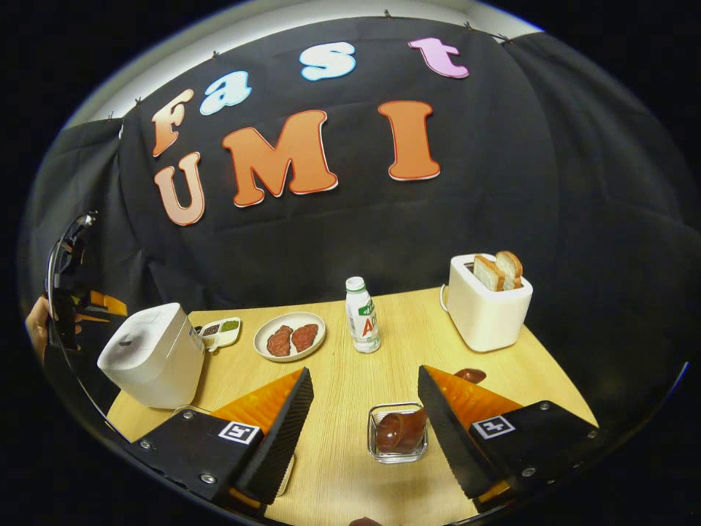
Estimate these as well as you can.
Compared with the spot at pixel (x=309, y=125), the spot at pixel (x=299, y=262) is farther from the lens by 21.1 centimeters.
Between the spot at pixel (x=299, y=262) and the spot at pixel (x=407, y=337), the distance is 47.0 centimeters.
Seen from the camera, of the spot at pixel (x=450, y=359) and the spot at pixel (x=241, y=245) the further one is the spot at pixel (x=241, y=245).
